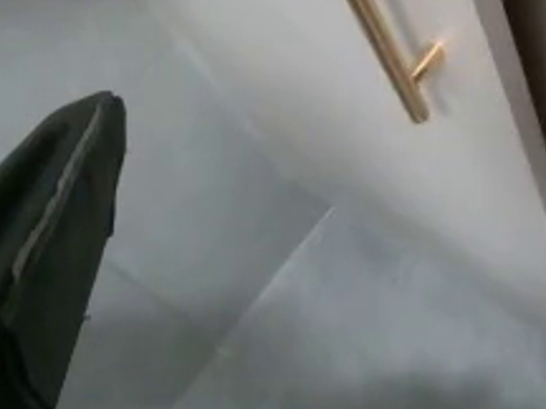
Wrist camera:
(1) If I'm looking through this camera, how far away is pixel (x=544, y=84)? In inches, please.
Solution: 23.2 inches
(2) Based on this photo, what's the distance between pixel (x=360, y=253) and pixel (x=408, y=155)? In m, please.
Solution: 0.478 meters
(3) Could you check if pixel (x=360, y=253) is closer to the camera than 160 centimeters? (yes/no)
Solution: Yes
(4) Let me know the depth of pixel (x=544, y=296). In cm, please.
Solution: 67.3 centimeters
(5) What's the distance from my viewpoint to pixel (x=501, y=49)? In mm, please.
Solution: 374 millimeters
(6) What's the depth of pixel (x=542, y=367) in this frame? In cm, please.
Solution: 89.4 centimeters
